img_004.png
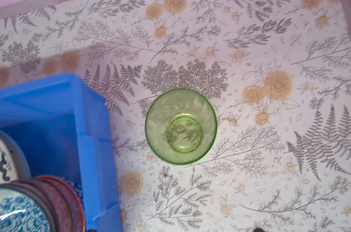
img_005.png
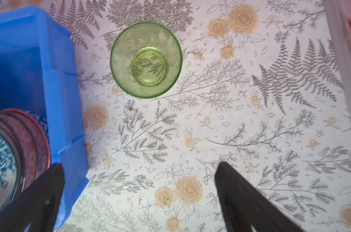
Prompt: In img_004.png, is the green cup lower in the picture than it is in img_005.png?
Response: yes

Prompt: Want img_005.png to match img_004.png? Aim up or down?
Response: up

